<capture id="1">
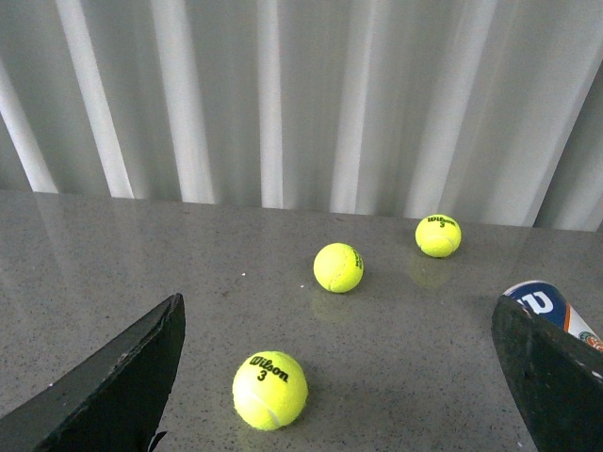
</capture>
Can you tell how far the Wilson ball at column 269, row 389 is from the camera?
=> roughly 0.318 m
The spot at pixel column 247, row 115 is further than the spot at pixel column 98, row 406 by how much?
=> roughly 0.581 m
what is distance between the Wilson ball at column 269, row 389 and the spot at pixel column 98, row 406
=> roughly 0.275 m
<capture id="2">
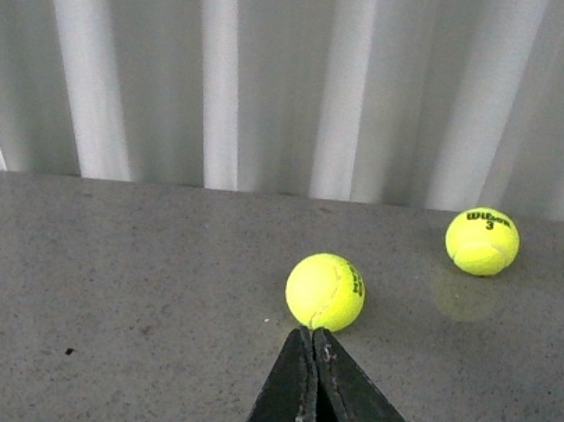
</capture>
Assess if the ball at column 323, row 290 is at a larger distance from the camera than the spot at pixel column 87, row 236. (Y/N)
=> N
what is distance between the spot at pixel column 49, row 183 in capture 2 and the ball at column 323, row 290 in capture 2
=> roughly 0.387 m
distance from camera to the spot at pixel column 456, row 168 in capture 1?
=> roughly 0.658 m
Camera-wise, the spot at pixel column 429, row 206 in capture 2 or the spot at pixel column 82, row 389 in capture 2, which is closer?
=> the spot at pixel column 82, row 389 in capture 2
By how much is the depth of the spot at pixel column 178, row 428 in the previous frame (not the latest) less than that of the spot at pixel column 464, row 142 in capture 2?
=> 0.304 m
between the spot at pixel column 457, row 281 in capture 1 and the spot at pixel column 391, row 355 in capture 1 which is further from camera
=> the spot at pixel column 457, row 281 in capture 1
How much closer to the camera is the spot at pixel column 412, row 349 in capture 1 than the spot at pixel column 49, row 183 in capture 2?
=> 0.216 m
